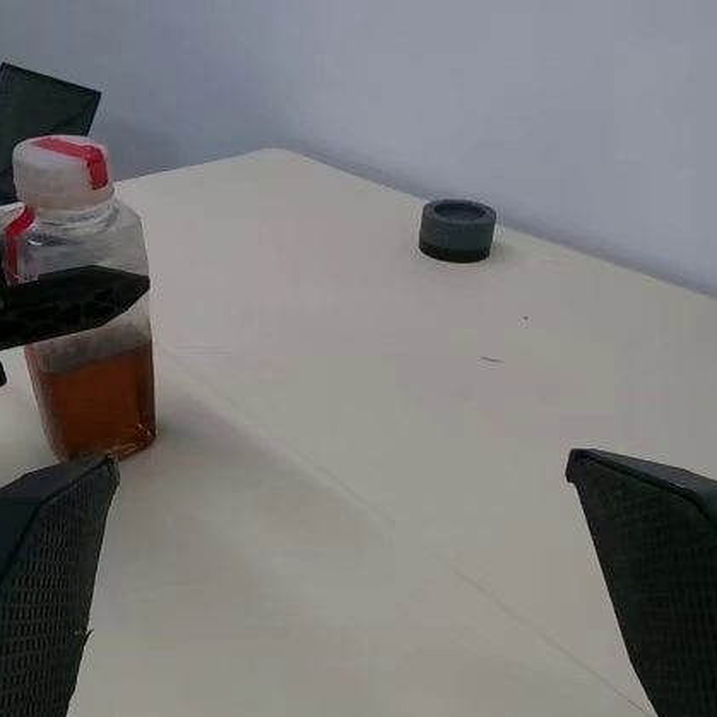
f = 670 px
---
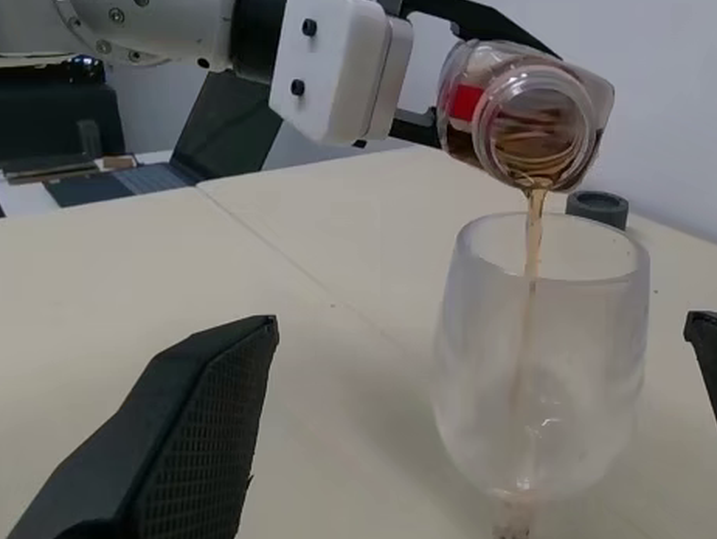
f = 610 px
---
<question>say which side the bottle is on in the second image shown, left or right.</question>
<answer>Right.</answer>
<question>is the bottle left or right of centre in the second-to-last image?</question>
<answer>Left.</answer>
